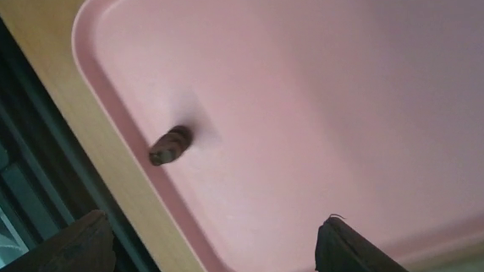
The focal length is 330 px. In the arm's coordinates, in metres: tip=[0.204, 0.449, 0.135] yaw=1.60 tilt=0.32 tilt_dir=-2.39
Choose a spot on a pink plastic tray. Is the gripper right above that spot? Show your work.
Pink plastic tray: pixel (311, 40)
Spot straight below the gripper: (257, 134)
Gap right in the picture ≈ 0.029 m
Gap up in the picture ≈ 0.055 m
Picture right, in the arm's axes = (cos(yaw), sin(yaw)) = (cos(1.60), sin(1.60)) = (-0.029, 1.000)
Picture up, in the arm's axes = (-sin(yaw), cos(yaw)) = (-1.000, -0.029)
Move = gap right * picture right + gap up * picture up = 0.029 * (-0.029, 1.000) + 0.055 * (-1.000, -0.029) = (-0.056, 0.027) m
New position = tip + move = (0.204, 0.449) + (-0.056, 0.027) = (0.148, 0.476) m
Length of the move = sqrt((-0.056)^2 + 0.027^2) = 0.062 m
Lined up (within 0.02 m)? 0.062 >= 0.02, so no
